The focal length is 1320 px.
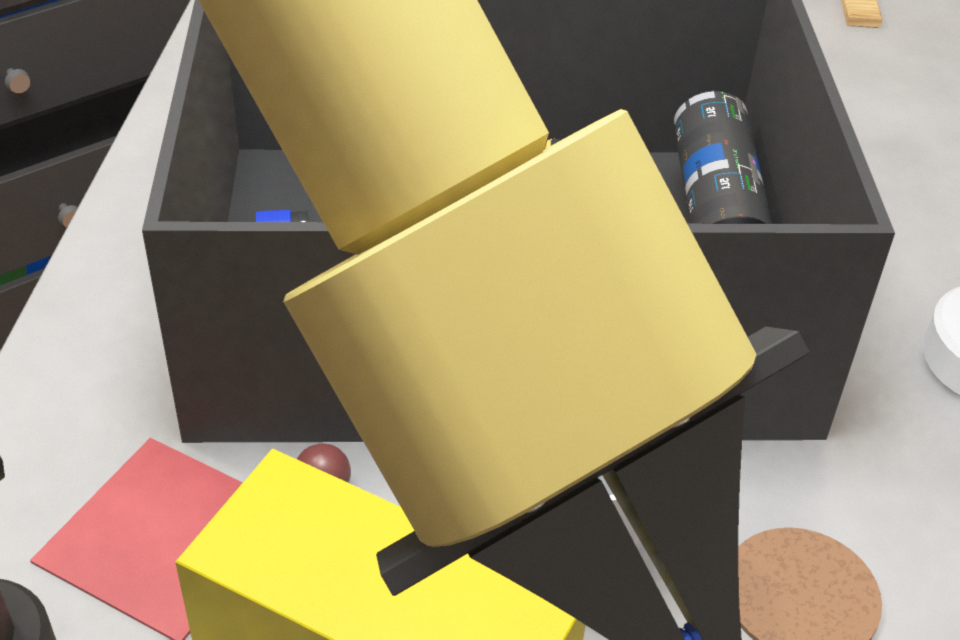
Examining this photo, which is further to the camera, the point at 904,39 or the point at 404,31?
the point at 904,39

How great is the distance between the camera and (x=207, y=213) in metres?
0.86

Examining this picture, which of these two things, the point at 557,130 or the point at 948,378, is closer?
the point at 948,378

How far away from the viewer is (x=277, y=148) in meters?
1.02

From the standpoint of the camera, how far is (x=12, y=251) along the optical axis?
157.3cm

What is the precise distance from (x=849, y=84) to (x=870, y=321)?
0.29m

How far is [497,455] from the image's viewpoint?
255mm

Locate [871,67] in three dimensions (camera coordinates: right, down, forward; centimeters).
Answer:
(33.6, -21.7, 113.3)

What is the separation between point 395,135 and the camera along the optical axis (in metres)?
0.25

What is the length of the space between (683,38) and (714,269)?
29.7cm

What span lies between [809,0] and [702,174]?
404 mm

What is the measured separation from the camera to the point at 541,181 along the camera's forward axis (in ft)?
0.83

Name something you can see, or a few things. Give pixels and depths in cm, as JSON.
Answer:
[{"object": "can", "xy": [719, 161], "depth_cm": 89.0}]

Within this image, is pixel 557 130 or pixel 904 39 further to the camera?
pixel 904 39

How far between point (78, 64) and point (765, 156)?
3.106ft

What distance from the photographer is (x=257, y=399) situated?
0.78m

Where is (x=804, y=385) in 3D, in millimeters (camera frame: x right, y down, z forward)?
(194, 39, 791)

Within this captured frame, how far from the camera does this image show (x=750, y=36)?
0.96 m
